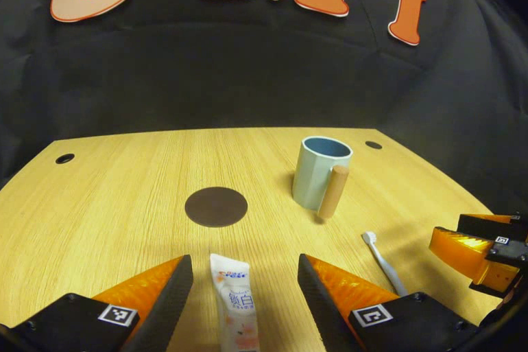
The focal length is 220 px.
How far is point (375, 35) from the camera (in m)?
0.385
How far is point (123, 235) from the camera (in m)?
0.220
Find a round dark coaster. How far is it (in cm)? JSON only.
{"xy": [217, 206], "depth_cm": 28.2}
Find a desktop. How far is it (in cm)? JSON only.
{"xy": [94, 218], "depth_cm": 23.6}
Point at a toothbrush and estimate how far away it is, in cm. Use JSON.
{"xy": [383, 262], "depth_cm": 19.7}
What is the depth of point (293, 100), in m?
0.538
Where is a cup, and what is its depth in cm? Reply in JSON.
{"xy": [321, 173], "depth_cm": 25.4}
